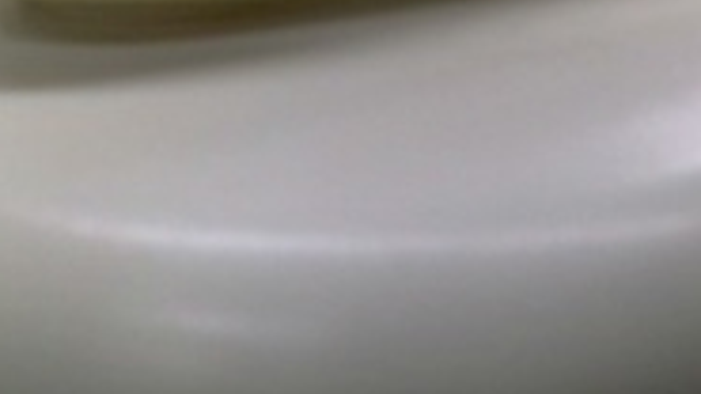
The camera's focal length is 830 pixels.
Measured from the camera, the spot at 236,339 is 1.8 inches away.
The depth of the spot at 28,232 is 2.0 inches.
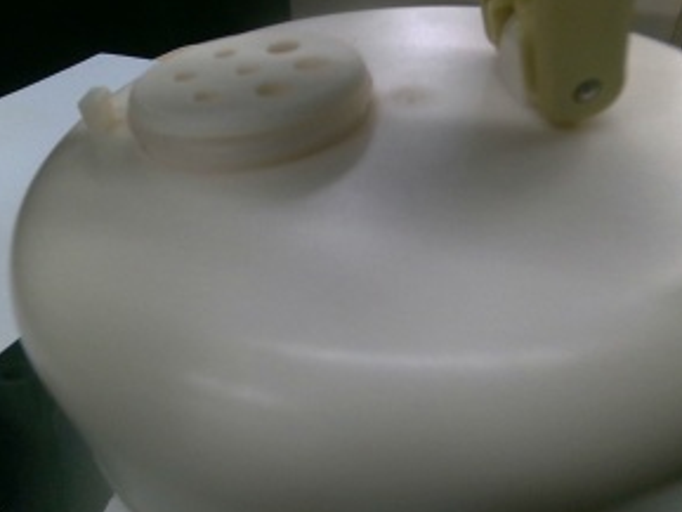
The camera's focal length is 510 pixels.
Measured from the camera, the spot at 659,12 is 43.8 inches away.
The depth of the spot at 350,362 is 1.8 inches.
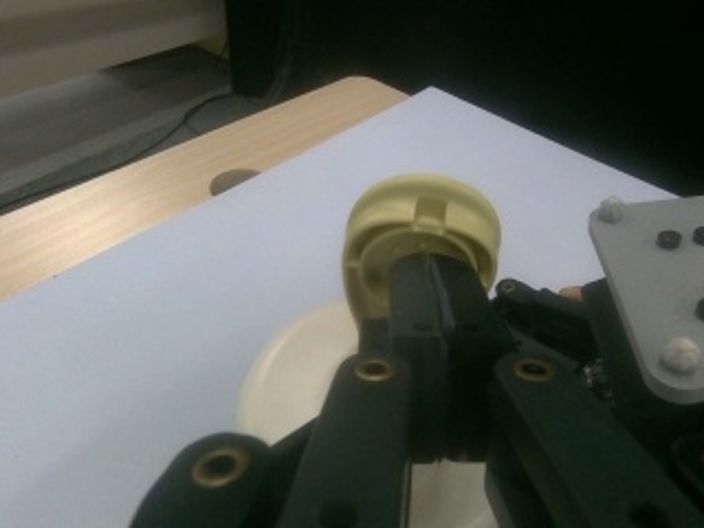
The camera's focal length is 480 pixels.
Measured from the camera, the spot at 249,25 is 52.4 inches away.
The depth of the spot at 183,75 is 74.5 inches.
